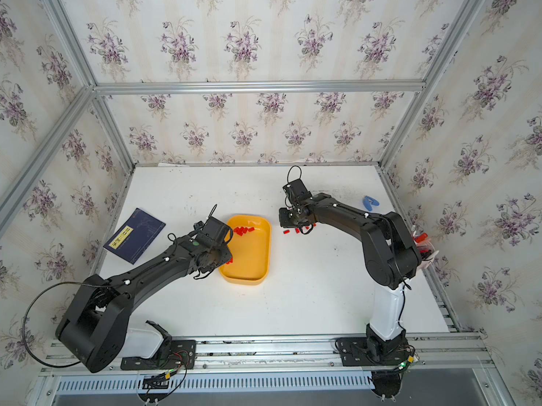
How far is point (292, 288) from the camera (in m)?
0.871
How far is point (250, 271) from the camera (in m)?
0.898
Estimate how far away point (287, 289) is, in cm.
87.1
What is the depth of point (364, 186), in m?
1.157
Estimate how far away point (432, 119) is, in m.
0.975
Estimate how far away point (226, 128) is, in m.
1.132
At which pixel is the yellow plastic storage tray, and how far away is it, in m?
(251, 265), 0.912 m
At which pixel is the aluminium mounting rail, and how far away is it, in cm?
(442, 352), 76.3 cm
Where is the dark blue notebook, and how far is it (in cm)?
(137, 235), 98.2 cm
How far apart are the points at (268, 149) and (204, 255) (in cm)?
71.3
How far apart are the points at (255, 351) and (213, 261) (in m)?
0.297
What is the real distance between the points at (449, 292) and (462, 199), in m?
0.319
